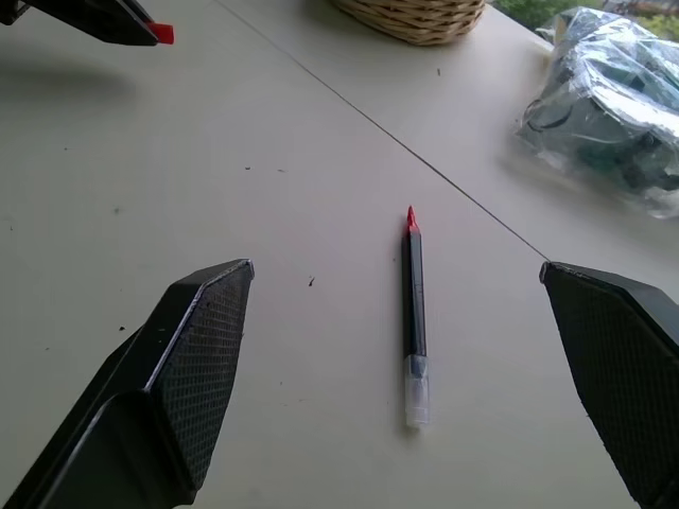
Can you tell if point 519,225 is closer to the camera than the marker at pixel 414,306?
Nope.
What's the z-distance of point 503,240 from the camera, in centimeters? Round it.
Roughly 31 cm from the viewpoint.
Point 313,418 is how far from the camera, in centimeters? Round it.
I'd say 19 cm.
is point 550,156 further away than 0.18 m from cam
Yep.
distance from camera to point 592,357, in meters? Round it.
0.08 m from the camera.
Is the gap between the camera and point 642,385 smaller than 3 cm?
Nope.
